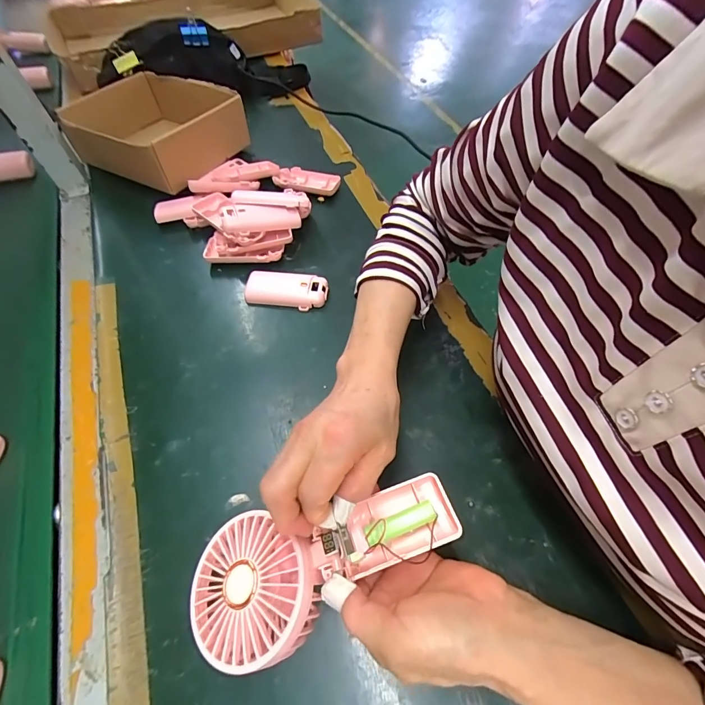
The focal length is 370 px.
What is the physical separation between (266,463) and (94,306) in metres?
0.29

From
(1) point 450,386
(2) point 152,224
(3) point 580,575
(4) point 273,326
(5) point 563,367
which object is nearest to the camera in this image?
(5) point 563,367

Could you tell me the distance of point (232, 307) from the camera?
1.417 ft

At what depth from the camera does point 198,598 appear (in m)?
0.24

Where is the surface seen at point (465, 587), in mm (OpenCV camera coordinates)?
(65, 136, 216)

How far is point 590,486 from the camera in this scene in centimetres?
22.5

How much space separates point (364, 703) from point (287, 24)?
1145 millimetres

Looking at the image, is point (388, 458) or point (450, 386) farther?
point (450, 386)

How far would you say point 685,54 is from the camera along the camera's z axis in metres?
0.16

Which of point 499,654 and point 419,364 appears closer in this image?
point 499,654

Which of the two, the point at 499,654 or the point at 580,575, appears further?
the point at 580,575

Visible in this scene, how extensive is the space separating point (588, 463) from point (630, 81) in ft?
0.68

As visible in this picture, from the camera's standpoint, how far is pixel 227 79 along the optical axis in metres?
0.66

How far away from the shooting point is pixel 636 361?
204 millimetres

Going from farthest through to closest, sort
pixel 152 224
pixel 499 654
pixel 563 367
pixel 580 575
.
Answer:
pixel 152 224, pixel 580 575, pixel 563 367, pixel 499 654

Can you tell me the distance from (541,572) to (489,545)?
0.04 metres

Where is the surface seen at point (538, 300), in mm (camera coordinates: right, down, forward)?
(127, -36, 255)

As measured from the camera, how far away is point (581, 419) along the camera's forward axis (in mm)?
231

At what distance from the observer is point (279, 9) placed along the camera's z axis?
42.07 inches

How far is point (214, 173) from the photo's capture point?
53.0cm

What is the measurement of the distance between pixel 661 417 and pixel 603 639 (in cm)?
12.7

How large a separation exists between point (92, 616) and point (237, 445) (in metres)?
0.15

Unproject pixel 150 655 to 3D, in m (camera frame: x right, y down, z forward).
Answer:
(-0.140, 0.210, 0.258)
